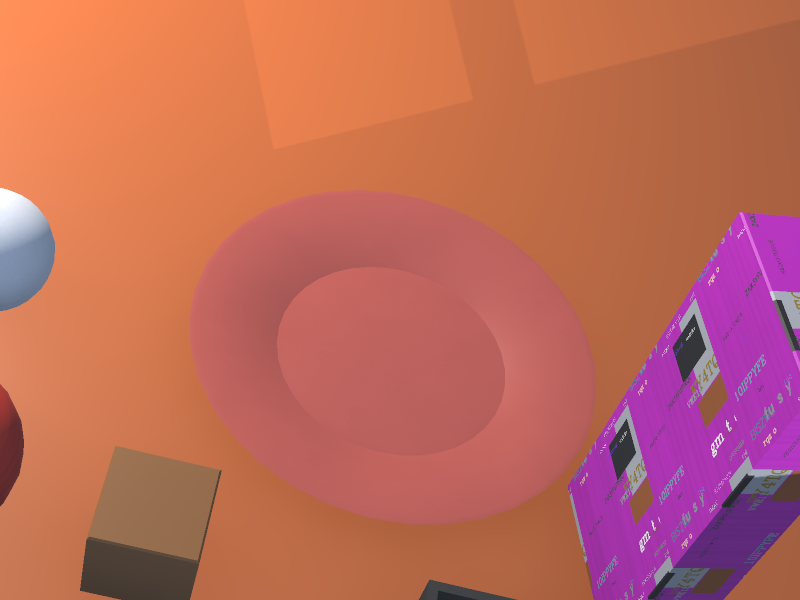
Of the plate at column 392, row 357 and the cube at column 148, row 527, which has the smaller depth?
the cube
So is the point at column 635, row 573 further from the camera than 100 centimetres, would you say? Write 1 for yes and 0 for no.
0
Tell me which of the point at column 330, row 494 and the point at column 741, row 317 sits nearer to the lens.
the point at column 741, row 317
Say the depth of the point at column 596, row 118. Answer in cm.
81.9 centimetres
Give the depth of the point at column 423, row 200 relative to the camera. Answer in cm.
71.4 centimetres
